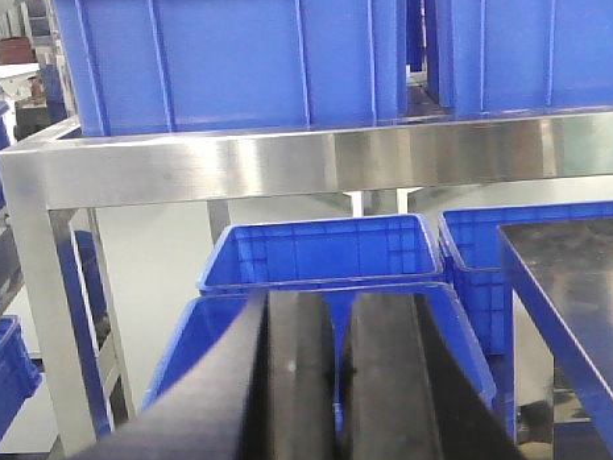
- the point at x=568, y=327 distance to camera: 44.0 centimetres.
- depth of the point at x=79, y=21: 59.9 centimetres.
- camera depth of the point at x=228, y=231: 134.0 centimetres.
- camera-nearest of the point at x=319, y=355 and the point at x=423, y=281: The point at x=319, y=355.
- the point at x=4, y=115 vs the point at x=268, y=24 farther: The point at x=4, y=115.
